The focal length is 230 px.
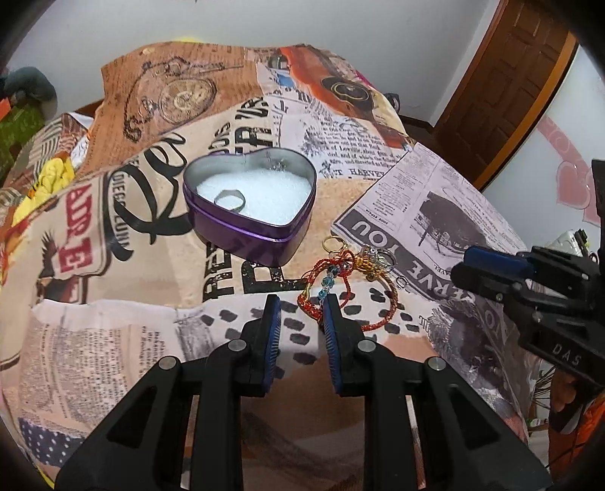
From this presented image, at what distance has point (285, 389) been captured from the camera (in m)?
0.096

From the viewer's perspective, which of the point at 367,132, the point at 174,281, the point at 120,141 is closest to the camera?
the point at 174,281

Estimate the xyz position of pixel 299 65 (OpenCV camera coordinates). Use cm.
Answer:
(-1.1, -52.6, 53.9)

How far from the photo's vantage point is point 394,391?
5.4 cm

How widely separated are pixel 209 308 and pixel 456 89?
7.533 ft

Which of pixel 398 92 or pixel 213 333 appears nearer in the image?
pixel 213 333

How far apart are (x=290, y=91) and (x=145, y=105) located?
0.297 m

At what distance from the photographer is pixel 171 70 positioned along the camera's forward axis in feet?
1.136

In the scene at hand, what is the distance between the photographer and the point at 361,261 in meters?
0.164

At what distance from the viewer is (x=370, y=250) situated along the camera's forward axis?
0.579 feet

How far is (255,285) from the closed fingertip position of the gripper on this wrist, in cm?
3.1

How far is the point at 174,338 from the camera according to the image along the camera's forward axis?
11.2cm

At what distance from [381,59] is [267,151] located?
65.23 inches

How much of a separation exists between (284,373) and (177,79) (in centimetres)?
56.0

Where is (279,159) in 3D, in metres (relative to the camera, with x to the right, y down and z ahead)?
(-0.021, -0.073, 0.193)

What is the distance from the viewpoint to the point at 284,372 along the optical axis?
103mm

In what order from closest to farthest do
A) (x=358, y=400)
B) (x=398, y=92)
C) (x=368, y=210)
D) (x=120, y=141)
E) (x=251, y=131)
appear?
(x=358, y=400), (x=368, y=210), (x=251, y=131), (x=120, y=141), (x=398, y=92)

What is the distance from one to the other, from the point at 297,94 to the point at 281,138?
18.1 centimetres

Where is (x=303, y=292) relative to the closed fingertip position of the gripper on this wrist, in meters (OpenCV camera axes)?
(0.001, -0.004, 0.010)

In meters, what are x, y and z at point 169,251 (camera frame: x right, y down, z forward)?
(-0.103, 0.006, 0.157)

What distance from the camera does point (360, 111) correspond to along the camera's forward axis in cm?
52.5

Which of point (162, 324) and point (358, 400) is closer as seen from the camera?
point (358, 400)

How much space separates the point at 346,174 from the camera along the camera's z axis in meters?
0.228

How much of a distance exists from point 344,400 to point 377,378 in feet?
0.158

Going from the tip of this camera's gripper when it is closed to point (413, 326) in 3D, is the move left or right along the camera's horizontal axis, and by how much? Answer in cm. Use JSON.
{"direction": "right", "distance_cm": 7.2}

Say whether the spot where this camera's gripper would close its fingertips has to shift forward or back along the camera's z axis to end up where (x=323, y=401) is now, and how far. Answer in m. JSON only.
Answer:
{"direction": "back", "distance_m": 0.038}

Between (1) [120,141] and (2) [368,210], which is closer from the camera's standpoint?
(2) [368,210]
